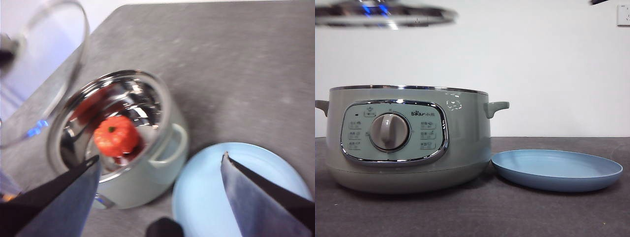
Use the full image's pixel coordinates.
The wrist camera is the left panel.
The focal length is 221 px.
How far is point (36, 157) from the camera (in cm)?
59.2
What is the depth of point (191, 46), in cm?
63.6
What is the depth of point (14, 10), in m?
1.185
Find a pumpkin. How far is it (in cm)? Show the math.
Location: (115, 136)
Opposite edges: (99, 151), (133, 125)
Apparent span = sqrt((133 - 99)^2 + (151 - 125)^2) = 43 px
Actual span ≈ 7.6 cm
Depth = focal length * actual span / apparent span = 221 * 7.6 / 43 = 39.1 cm
